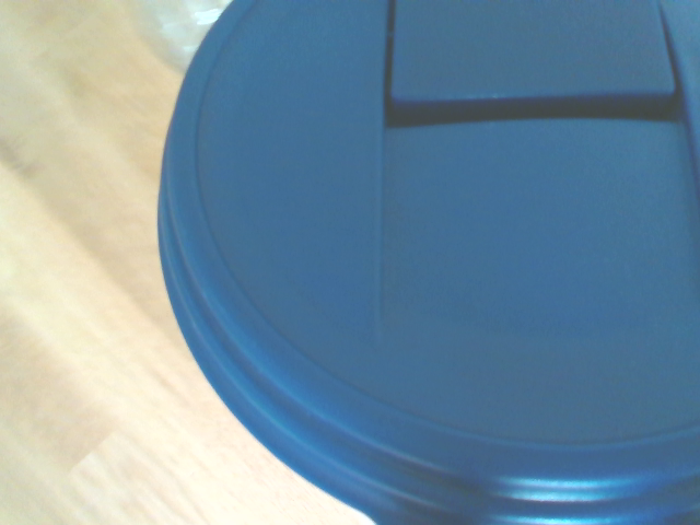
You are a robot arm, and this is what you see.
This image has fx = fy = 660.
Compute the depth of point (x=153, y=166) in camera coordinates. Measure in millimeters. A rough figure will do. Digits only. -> 430
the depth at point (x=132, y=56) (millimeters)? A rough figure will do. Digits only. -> 442
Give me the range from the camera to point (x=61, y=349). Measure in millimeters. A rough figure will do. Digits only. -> 415
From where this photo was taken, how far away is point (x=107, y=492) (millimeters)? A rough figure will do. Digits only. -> 411
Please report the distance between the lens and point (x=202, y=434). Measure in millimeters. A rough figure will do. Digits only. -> 425
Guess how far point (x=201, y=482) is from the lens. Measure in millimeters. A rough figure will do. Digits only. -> 426
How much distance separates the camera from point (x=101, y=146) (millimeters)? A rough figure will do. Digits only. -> 431
